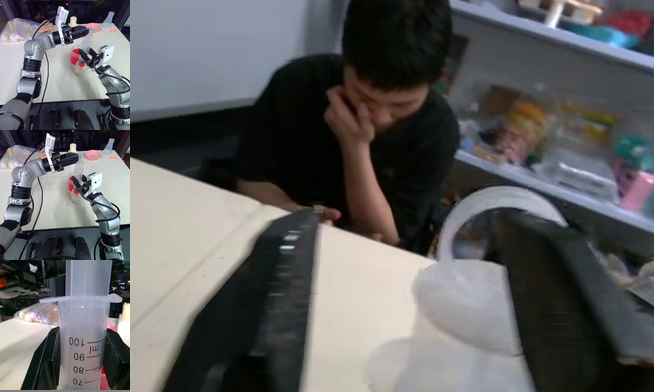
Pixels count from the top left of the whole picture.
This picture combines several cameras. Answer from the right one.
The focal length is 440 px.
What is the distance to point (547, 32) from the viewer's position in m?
1.415

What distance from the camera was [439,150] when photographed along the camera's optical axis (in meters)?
0.902

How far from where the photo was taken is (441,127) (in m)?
0.901

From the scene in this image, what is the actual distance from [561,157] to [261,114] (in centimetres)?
106.6

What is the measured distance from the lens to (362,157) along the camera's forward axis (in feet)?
2.783

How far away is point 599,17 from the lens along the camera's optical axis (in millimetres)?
1506

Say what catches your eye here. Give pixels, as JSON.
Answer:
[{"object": "plunger ring", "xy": [499, 213]}]

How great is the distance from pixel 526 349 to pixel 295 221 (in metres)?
0.052

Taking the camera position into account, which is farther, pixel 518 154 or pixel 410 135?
pixel 518 154

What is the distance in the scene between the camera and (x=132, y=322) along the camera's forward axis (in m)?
0.377

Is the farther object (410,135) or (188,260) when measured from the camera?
(410,135)

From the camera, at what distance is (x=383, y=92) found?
0.745m

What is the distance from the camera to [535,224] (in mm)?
92

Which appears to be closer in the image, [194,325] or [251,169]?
[194,325]

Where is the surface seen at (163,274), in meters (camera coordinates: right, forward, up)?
(-0.239, 0.446, -0.083)

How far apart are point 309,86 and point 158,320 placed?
23.44 inches

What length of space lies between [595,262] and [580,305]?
0.037ft

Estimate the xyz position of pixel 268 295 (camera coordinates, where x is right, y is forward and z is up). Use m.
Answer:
(-0.019, 0.066, -0.015)
